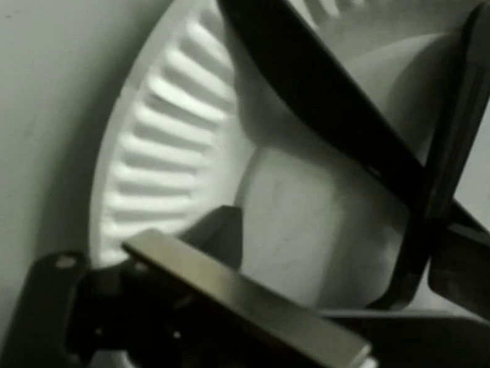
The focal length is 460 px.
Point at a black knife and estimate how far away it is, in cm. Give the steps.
Location: (301, 70)
Edges: (282, 100), (334, 57)
Size in pixels = √((334 - 282)² + (100 - 57)²) = 67 px
Physical size ≈ 2.0 cm
Depth = focal length · physical size / size in pixels = 460 · 2.0 / 67 = 13.7 cm
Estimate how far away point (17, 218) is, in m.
0.16
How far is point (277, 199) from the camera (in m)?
0.15
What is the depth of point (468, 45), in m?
0.13
